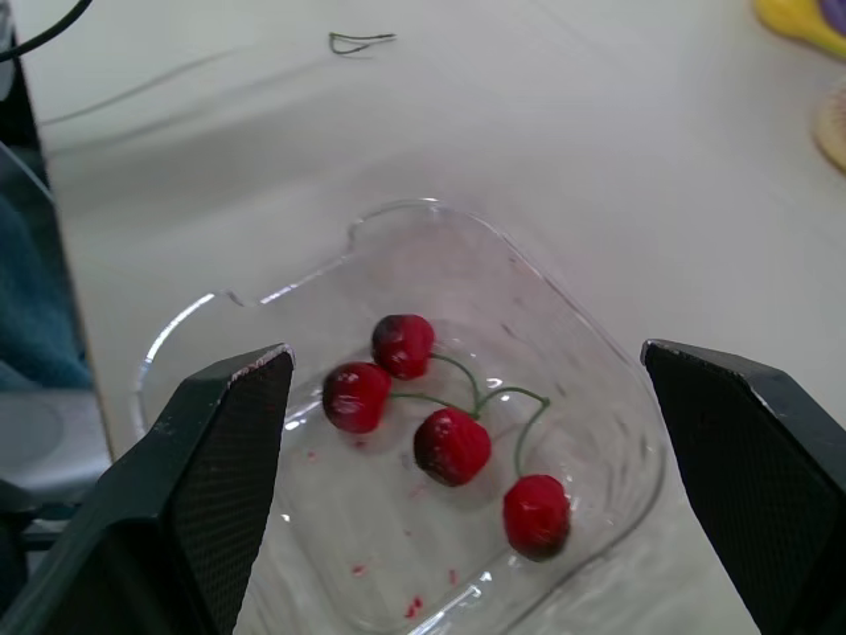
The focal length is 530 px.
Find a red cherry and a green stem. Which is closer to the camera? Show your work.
Red cherry: pixel (451, 443), depth ~ 21.4 cm
Green stem: pixel (432, 356), depth ~ 25.5 cm
Depths: 21.4 < 25.5
Closer: red cherry
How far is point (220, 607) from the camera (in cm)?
6.5
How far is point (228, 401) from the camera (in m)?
0.071
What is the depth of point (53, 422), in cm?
45.1
